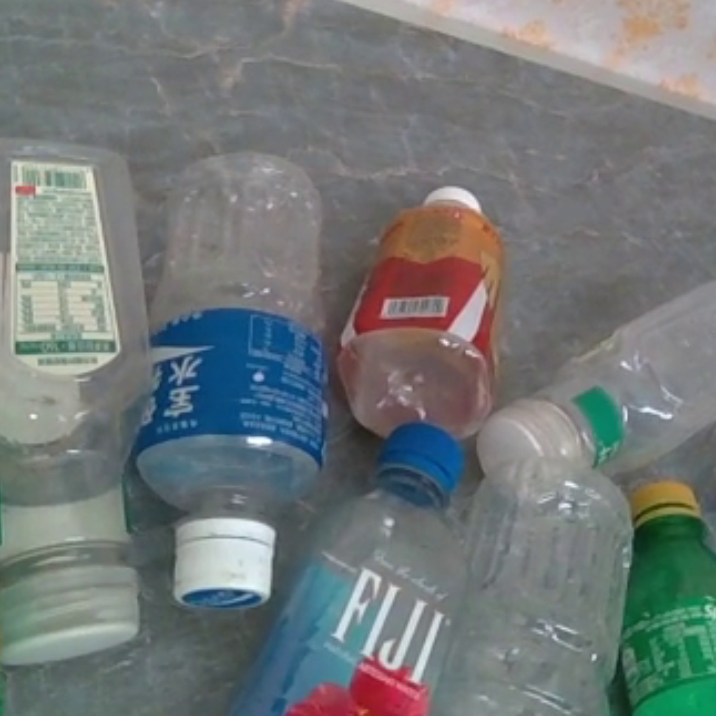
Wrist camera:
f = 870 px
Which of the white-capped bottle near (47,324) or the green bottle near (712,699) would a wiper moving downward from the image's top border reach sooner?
the white-capped bottle
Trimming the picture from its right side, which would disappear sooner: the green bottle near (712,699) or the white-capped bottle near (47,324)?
the green bottle
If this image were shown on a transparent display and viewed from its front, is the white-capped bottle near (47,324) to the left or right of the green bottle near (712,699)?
left
